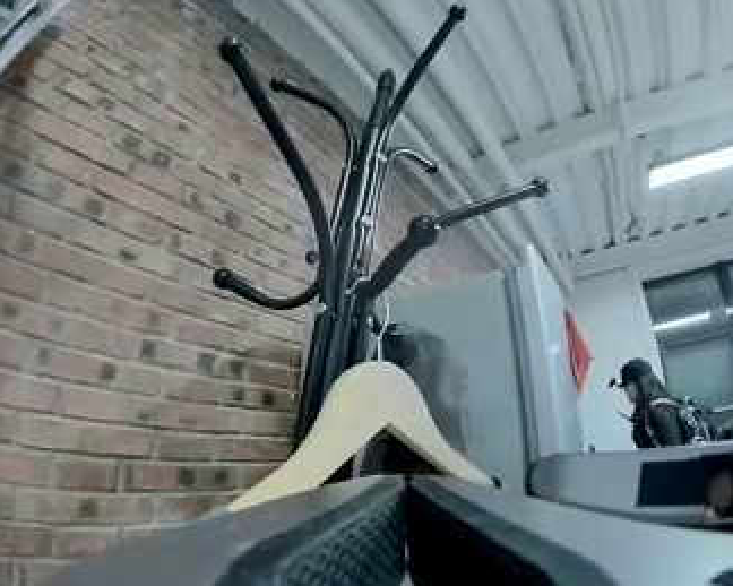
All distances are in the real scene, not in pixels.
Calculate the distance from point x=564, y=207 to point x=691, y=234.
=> ~154 centimeters
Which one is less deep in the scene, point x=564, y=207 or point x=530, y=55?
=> point x=530, y=55
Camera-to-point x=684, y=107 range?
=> ~134 centimeters
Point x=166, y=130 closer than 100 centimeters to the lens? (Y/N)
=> Y
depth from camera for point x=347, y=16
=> ~103 centimeters
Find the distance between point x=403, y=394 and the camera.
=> ~26 centimeters
